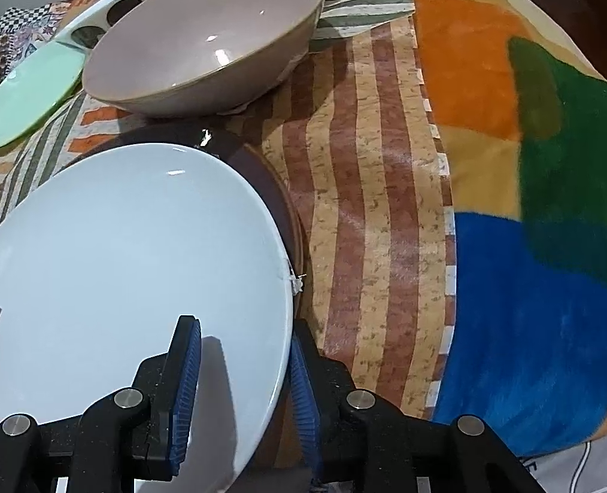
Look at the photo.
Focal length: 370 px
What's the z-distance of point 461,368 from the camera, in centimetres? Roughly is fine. 14
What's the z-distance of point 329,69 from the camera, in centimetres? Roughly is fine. 19
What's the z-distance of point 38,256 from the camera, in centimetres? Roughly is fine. 16
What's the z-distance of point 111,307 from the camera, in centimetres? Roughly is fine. 15
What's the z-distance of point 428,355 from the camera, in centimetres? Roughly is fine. 14
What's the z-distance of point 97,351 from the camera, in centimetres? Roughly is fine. 14
